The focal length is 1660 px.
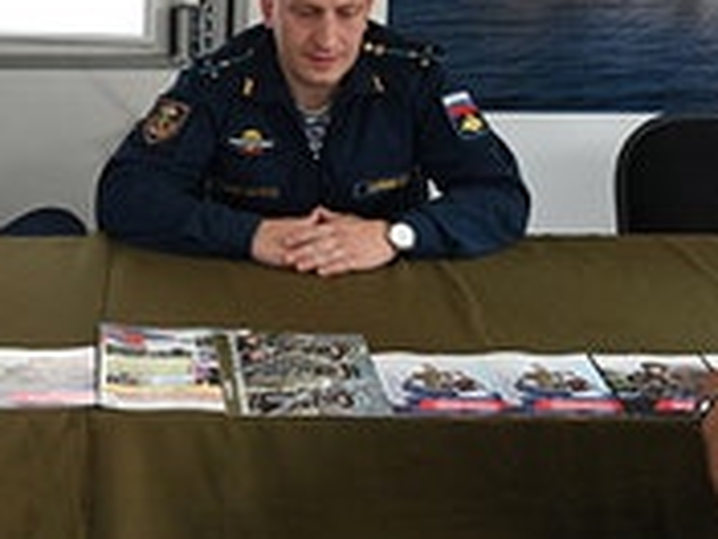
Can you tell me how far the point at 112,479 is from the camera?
80.2 inches

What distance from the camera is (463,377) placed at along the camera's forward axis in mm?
2246

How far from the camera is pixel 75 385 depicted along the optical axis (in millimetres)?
2130

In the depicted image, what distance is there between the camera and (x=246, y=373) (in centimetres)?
221

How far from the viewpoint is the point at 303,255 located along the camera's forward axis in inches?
104

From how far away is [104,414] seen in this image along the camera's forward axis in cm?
203

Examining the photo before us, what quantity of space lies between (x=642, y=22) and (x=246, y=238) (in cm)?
182

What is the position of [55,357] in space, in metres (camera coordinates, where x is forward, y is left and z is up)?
(2.23, 0.41, -0.12)

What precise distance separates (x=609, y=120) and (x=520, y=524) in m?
2.24

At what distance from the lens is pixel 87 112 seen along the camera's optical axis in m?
4.07

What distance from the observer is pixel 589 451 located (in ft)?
6.99

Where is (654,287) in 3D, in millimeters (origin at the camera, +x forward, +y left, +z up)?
(2675, -447, -32)

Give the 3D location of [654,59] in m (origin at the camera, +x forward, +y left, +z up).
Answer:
(4.21, -0.69, 0.50)

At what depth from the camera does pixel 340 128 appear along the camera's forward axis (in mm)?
2894
